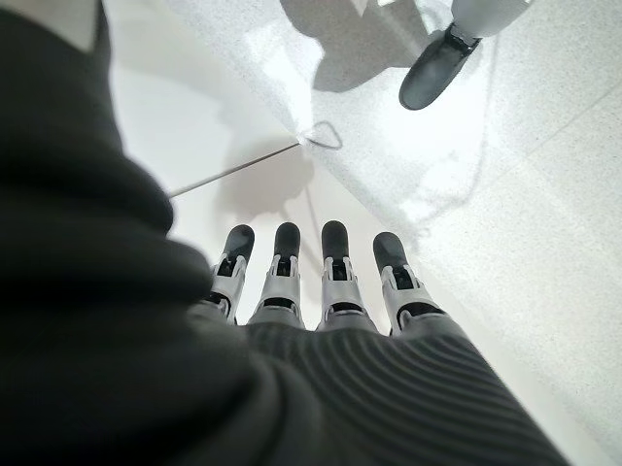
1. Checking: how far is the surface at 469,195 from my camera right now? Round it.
That's 53 centimeters.
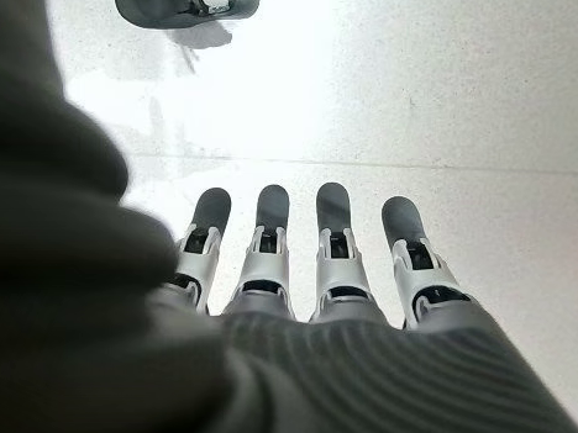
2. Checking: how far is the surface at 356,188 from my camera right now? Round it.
That's 63 centimeters.
